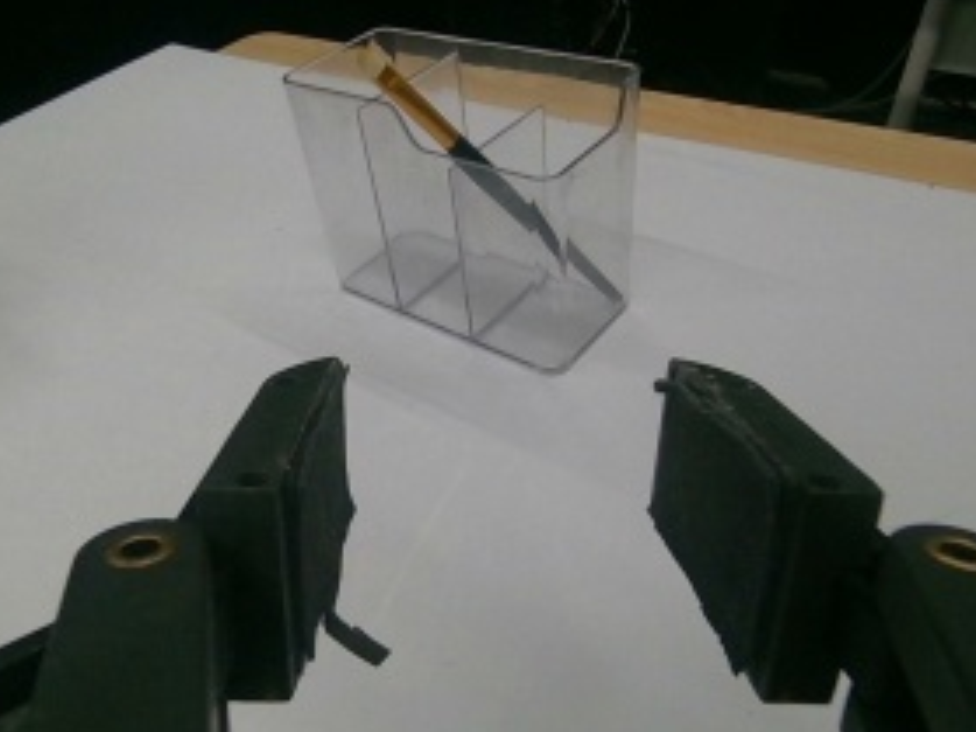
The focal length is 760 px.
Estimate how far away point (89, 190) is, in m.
0.475
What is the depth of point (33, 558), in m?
0.269
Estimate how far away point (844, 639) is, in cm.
7.4
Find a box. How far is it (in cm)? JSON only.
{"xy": [477, 236], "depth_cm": 27.6}
